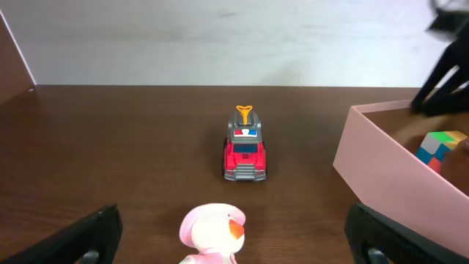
The gripper's remaining advance to be level with the pink duck toy seen at (212, 229) is 0.094 m.
Distance from the fingertips to the toy truck seen at (245, 162): 0.229 m.
Distance from the claw tips to the colored cube seen at (440, 142) is estimated at 0.352 m.
